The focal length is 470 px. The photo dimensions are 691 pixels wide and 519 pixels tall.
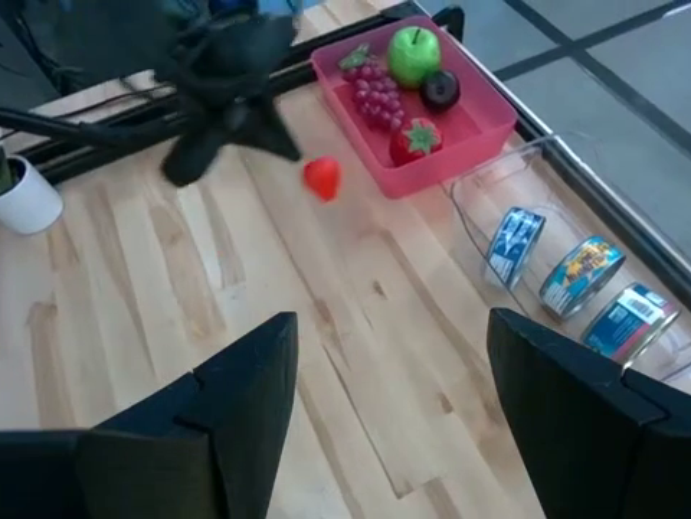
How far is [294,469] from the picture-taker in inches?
17.56

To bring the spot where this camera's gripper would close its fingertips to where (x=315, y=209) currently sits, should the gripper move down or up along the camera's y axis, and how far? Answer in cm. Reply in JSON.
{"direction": "up", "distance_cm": 8.1}

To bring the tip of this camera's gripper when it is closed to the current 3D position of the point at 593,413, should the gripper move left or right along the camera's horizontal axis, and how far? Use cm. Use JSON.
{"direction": "right", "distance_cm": 2.3}

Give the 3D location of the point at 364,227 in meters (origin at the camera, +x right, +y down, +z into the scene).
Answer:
(0.025, -0.040, 0.580)

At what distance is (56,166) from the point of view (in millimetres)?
669

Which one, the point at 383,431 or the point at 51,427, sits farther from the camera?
the point at 51,427

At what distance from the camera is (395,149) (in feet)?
1.91

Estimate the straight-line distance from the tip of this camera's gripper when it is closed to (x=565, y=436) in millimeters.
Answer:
41

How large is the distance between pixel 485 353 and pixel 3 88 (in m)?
2.58

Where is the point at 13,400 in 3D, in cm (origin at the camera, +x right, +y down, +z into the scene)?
(-35.7, 15.1, 51.2)

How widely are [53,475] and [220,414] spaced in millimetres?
28

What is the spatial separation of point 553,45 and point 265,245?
1939 mm

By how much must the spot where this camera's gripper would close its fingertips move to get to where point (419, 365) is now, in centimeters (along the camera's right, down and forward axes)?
(6.3, 9.1, 37.5)

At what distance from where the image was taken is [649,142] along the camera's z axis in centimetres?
165.8

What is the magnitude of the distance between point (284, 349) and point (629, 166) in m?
1.86

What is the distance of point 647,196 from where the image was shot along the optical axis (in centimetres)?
154.3

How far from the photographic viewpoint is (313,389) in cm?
48.3

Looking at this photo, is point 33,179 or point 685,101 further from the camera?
point 685,101

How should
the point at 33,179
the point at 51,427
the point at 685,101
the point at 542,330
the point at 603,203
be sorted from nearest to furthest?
the point at 542,330
the point at 51,427
the point at 603,203
the point at 33,179
the point at 685,101

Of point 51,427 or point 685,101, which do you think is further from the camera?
point 685,101

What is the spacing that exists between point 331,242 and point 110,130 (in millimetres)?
363

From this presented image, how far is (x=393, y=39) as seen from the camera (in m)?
0.66

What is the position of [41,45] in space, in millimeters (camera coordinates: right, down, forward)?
(-1487, -1046, 2304)

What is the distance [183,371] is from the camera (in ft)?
1.67

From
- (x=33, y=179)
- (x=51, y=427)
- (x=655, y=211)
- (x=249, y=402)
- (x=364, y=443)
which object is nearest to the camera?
(x=249, y=402)

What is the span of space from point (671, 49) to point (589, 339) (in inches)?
81.96

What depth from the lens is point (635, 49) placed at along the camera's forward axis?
1911mm
